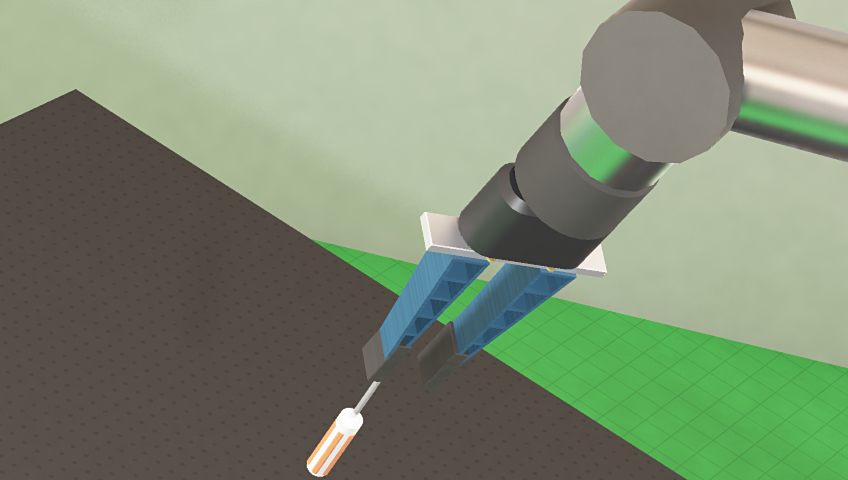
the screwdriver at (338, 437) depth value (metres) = 1.66
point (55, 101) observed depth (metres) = 2.44
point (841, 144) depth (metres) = 1.38
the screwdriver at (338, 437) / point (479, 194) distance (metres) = 0.22
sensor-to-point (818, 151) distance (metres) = 1.39
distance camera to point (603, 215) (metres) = 1.47
